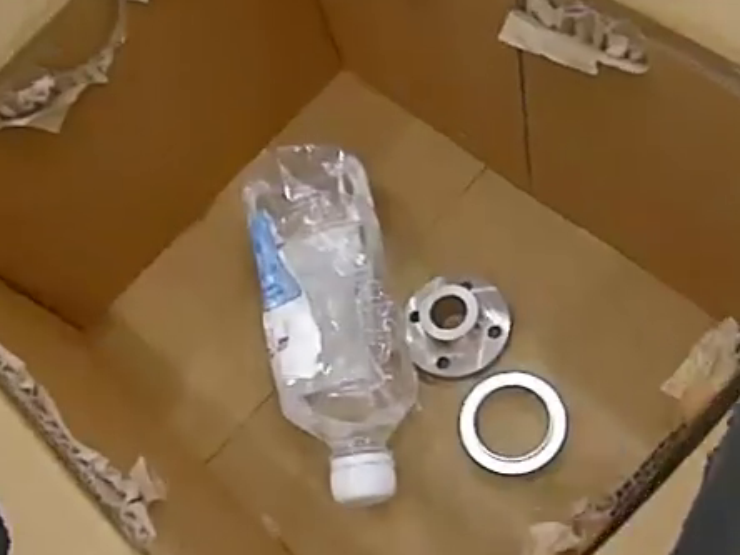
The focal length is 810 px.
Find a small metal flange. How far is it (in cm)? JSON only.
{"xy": [457, 322], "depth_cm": 41.0}
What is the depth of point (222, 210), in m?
0.466
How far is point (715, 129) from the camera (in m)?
0.273
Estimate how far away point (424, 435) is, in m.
0.397
